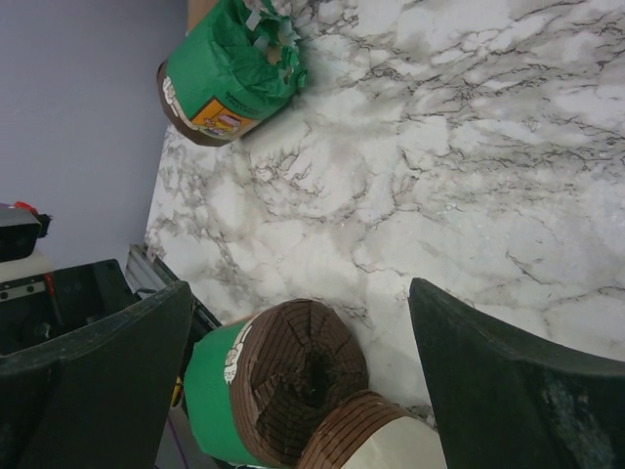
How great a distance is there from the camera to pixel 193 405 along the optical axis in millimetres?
299

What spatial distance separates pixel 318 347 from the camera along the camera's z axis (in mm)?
274

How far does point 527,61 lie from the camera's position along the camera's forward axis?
0.763 ft

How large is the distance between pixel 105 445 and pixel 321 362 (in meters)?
0.202

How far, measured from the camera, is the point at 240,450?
0.254 metres

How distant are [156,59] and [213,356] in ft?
1.981

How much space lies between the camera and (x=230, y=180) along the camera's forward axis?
0.491m

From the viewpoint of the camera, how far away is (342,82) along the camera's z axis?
0.353 meters

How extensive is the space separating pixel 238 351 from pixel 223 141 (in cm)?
26.4

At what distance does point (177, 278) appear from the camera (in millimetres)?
584

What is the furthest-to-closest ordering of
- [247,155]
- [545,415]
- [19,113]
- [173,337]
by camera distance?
[19,113] → [247,155] → [173,337] → [545,415]

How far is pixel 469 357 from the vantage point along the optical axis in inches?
3.51

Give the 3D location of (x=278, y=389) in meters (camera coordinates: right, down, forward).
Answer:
(-0.023, 0.096, 0.241)

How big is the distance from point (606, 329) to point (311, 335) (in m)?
0.173

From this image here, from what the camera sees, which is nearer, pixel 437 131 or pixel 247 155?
pixel 437 131

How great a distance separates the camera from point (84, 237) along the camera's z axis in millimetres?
697

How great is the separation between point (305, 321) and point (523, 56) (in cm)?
22.4

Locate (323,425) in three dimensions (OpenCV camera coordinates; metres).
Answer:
(0.005, 0.109, 0.220)

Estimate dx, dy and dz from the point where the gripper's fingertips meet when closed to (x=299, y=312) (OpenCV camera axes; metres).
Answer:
(-0.005, 0.035, 0.129)

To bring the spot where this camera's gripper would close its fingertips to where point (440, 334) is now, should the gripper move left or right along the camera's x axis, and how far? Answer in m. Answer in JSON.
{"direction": "right", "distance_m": 0.042}

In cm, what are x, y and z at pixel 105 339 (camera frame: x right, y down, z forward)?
(-4.8, 2.4, 8.8)

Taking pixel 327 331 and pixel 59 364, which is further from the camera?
pixel 327 331

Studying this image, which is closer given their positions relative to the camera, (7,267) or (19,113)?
(7,267)

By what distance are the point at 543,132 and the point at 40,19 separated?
27.67 inches

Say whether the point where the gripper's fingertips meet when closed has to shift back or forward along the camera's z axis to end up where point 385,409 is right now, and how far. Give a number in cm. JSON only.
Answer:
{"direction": "forward", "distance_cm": 7.9}

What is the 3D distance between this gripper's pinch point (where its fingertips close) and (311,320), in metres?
0.137

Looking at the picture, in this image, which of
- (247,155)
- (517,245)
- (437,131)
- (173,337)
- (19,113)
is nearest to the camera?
(173,337)
